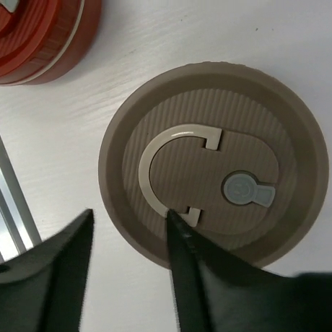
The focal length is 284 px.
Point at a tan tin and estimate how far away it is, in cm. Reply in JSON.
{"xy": [280, 108], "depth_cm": 12.9}
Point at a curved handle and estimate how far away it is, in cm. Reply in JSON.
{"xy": [145, 167], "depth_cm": 15.1}
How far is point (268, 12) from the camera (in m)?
0.17
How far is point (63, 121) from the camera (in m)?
0.22
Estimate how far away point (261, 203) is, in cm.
13.9
